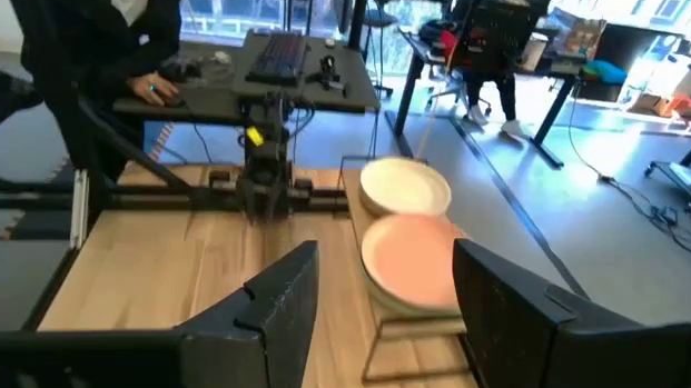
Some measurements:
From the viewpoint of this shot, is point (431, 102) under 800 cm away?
yes
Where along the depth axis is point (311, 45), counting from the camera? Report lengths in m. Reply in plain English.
In this image, the depth of point (311, 45) is roughly 1.461 m.
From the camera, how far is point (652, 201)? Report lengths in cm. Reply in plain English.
In camera coordinates, point (652, 201) has a depth of 288.6 cm.
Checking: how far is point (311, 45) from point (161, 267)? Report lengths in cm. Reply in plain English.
The straight-line distance between point (311, 45) and point (161, 267) is 107.7 cm.
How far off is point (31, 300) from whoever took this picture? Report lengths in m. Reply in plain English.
The camera is separated from point (31, 300) by 0.635 m.
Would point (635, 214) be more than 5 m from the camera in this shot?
no
